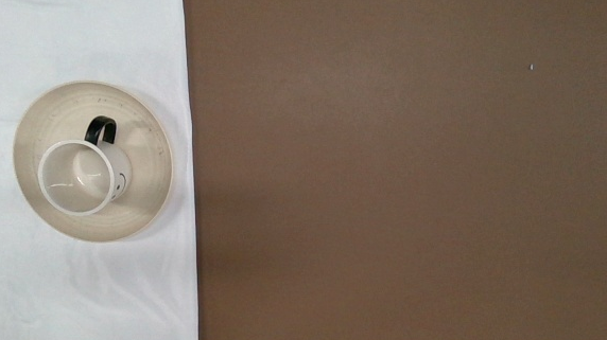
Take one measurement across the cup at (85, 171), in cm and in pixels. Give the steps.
Actual size ~ 11.3 cm
Edge pixels: (45, 197), (120, 149)
Size in the image = sqrt((120 - 45)**2 + (197 - 149)**2) = 89 px
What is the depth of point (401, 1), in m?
0.550
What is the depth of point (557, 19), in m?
0.552
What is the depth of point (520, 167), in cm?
59.4
